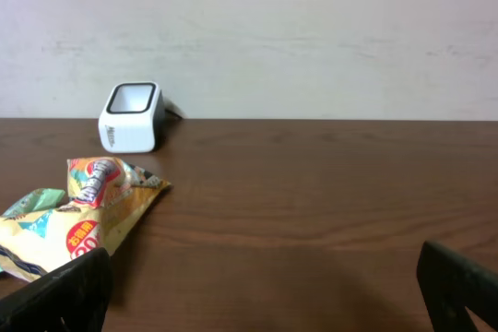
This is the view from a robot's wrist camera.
The yellowish wrapper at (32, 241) — left of the gripper or not? True or false? true
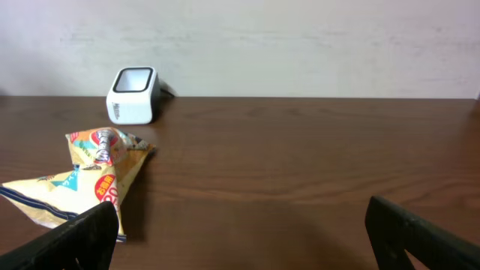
The yellowish wrapper — left of the gripper or not? True or false? true
